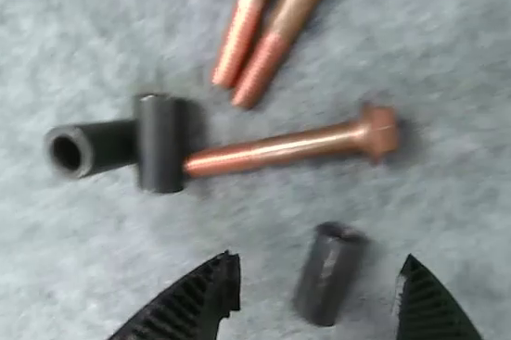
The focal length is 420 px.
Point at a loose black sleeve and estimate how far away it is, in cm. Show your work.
Pixel: (327, 272)
Edge pixels: (313, 324), (345, 225)
Span in pixels = √((345 - 313)² + (324 - 225)²) = 104 px
Real span ≈ 3.6 cm
Distance from the camera = focal length · real span / span in pixels = 420 · 3.6 / 104 = 14.5 cm
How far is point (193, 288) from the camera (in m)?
0.116
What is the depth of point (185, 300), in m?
0.111
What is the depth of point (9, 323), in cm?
19.5
